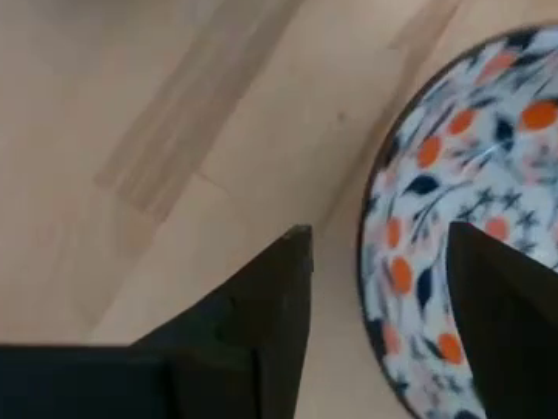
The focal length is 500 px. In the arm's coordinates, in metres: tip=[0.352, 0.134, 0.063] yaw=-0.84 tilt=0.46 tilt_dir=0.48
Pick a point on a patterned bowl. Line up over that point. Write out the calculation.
Patterned bowl: at (557, 183)
Spot straight below the gripper: (334, 227)
Gap right in the image: about 0.075 m
Gap up in the image: about 0.016 m
Image right, in the arm's axes = (cos(yaw), sin(yaw)) = (cos(-0.84), sin(-0.84)) = (0.667, -0.745)
Image up, in the arm's axes = (-sin(yaw), cos(yaw)) = (0.745, 0.667)
Move = gap right * image right + gap up * image up = 0.075 * (0.667, -0.745) + 0.016 * (0.745, 0.667) = (0.062, -0.045) m
New position = tip + move = (0.352, 0.134) + (0.062, -0.045) = (0.414, 0.089) m
Length of the move = sqrt(0.062^2 + (-0.045)^2) = 0.077 m
Lined up before the move (within 0.02 m)? 0.077 >= 0.02, so no
